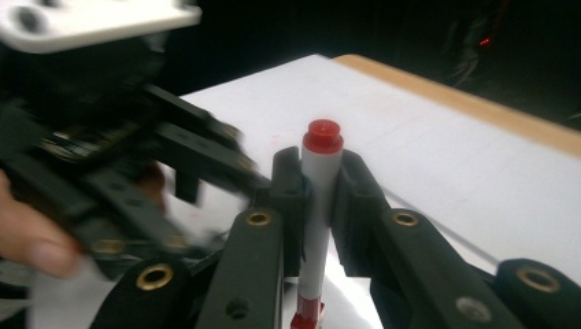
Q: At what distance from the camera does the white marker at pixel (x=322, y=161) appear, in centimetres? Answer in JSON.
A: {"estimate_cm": 8.5}
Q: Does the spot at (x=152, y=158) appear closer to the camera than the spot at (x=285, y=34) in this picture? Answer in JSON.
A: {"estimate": true}
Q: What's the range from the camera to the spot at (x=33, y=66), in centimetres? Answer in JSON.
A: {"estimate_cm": 9.7}
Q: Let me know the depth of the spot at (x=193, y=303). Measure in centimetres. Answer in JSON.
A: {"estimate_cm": 6.2}
